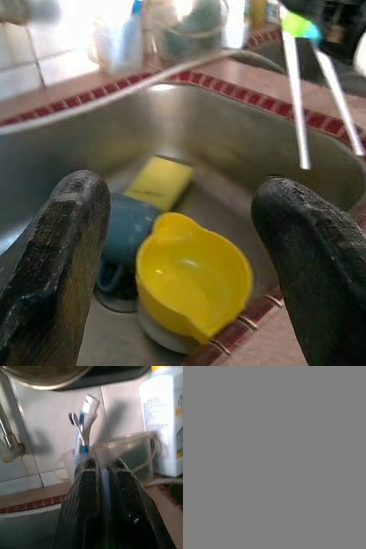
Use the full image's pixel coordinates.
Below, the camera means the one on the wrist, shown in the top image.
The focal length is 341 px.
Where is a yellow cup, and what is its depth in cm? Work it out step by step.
Pixel: (193, 277)
Opposite edges: (154, 341), (218, 235)
Size in the image = √((218 − 154)² + (341 − 235)²) = 124 px
True size ≈ 11.8 cm
Depth = focal length × true size / size in the image = 341 × 11.8 / 124 = 32.5 cm
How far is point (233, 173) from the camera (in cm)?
46.6
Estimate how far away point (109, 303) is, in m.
0.36
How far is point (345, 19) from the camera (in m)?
0.22
